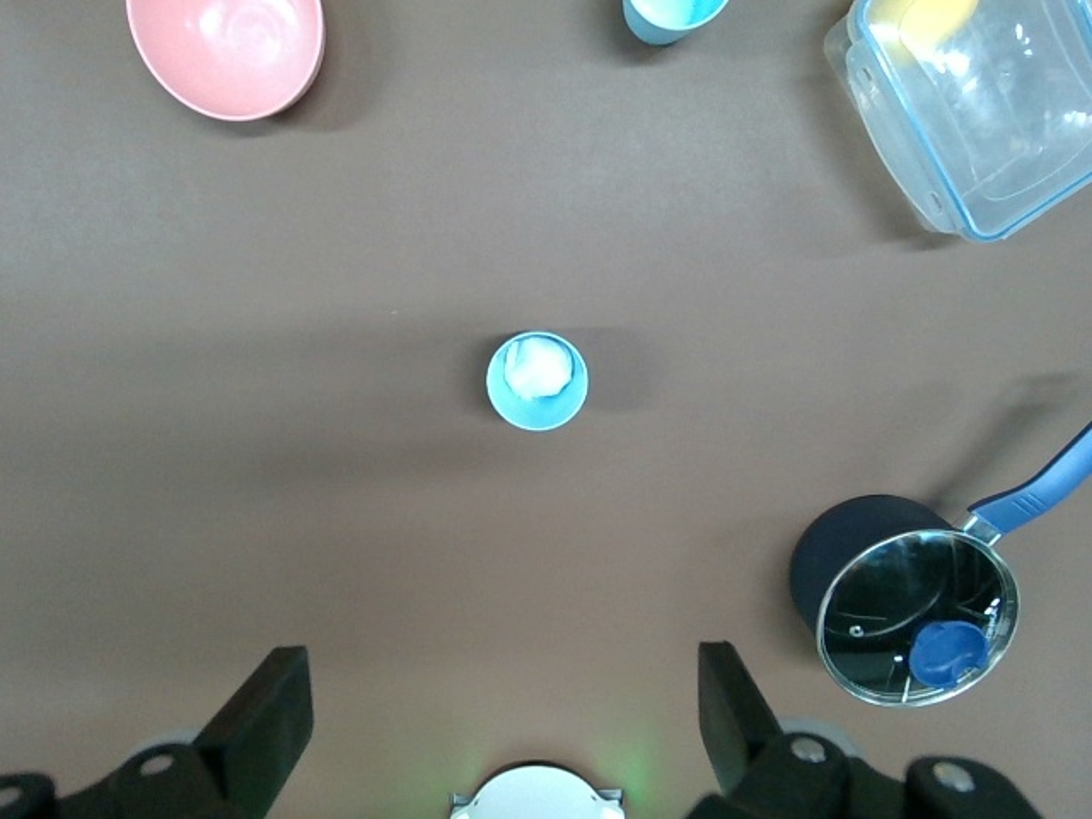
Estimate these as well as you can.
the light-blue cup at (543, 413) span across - 8 cm
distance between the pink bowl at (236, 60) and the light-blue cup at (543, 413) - 36 cm
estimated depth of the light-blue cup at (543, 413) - 54 cm
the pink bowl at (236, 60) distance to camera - 50 cm
